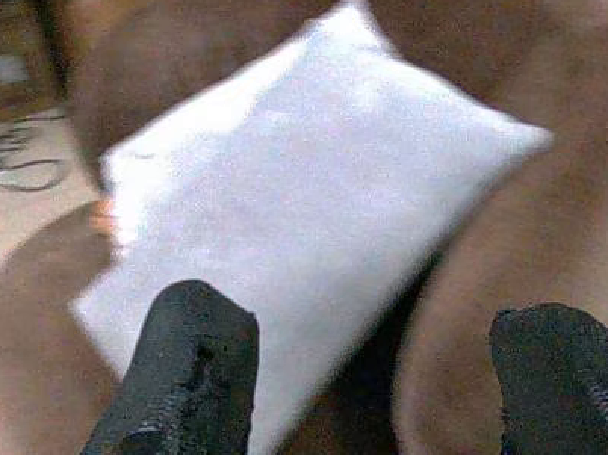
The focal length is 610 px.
Q1. The spot at pixel (592,32) or the spot at pixel (543,170): which one is farther away from the camera?
A1. spot at pixel (592,32)

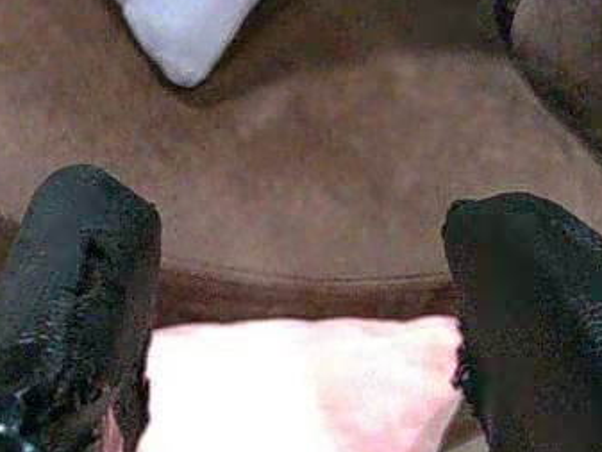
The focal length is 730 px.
Q2. The spot at pixel (354,333) or the spot at pixel (183,311): which one is farther away from the camera?
A2. spot at pixel (183,311)

